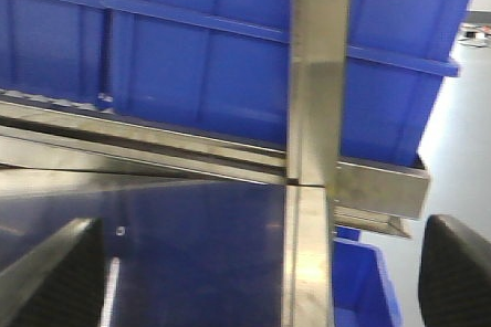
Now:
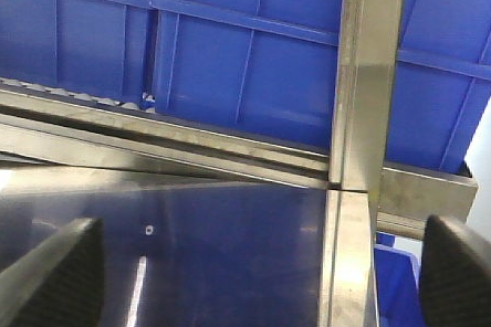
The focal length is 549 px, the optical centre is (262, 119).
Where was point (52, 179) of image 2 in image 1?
[8, 182]
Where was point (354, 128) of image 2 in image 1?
[308, 124]
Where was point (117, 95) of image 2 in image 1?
[74, 96]
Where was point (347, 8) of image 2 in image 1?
[298, 6]
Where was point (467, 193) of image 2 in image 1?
[421, 185]
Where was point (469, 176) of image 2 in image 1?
[422, 168]
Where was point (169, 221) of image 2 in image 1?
[130, 221]
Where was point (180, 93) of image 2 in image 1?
[138, 93]
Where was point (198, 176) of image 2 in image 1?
[157, 175]
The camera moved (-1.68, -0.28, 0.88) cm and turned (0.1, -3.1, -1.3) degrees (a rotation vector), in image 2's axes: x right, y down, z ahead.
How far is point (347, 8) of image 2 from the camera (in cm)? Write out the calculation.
In image 1: (298, 6)
Lens distortion: small
Without the rotation = (298, 6) rotated by (-0.1, 3.1, 1.3) degrees = (331, 8)
Parallax in x = 331 - 347 = -16 px
Pixels from centre = 331 - 262 = 69 px
Depth = (focal length · move right - pixels from centre · move ahead) / parallax = (549 · (-1.68) - 69 · 0.88) / (-16) = (-922.32 - 60.72) / (-16) = -983.04 / (-16) = 61.4 cm
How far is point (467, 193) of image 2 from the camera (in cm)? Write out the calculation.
In image 1: (421, 185)
Lens distortion: small
Without the rotation = (421, 185) rotated by (-0.1, 3.1, 1.3) degrees = (452, 191)
Parallax in x = 452 - 467 = -15 px
Pixels from centre = 452 - 262 = 190 px
Depth = (focal length · move right - pixels from centre · move ahead) / parallax = (549 · (-1.68) - 190 · 0.88) / (-15) = (-922.32 - 167.2) / (-15) = -1089.52 / (-15) = 72.6 cm
